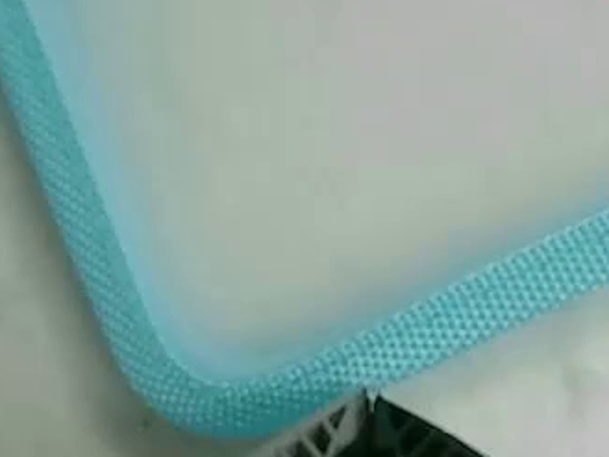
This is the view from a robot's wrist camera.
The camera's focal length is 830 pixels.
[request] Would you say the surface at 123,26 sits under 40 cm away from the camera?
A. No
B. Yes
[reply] B. Yes
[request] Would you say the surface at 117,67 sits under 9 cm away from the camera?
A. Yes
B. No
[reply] B. No
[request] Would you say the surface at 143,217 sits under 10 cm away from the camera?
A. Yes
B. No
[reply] B. No
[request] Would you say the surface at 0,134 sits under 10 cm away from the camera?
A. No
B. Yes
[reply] A. No
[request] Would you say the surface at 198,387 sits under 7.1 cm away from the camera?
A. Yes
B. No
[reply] B. No
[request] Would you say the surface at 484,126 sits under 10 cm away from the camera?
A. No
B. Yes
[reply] A. No
